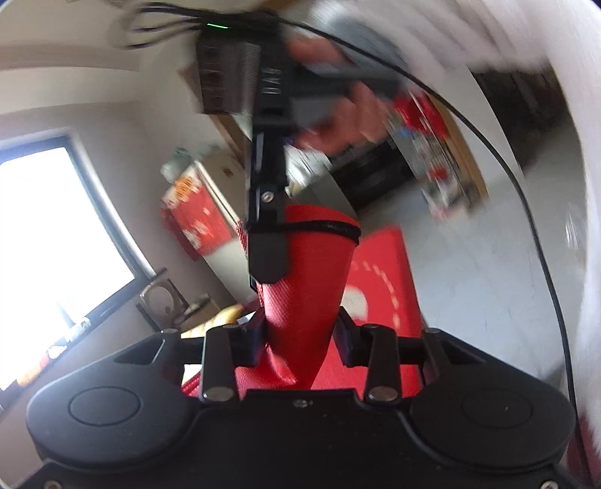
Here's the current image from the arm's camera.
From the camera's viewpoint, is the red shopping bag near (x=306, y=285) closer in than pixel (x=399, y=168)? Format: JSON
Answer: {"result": true}
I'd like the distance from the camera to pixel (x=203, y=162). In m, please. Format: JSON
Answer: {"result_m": 1.80}
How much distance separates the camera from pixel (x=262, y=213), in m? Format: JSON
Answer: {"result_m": 0.11}
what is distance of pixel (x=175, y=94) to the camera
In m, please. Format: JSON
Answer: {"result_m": 2.11}
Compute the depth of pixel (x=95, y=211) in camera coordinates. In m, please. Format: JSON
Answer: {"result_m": 1.67}
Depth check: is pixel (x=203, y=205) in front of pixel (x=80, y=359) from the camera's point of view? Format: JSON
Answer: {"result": false}
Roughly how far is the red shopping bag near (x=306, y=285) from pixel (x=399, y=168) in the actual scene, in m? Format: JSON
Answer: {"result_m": 3.39}
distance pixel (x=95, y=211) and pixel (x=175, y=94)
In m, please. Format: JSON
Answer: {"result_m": 1.27}
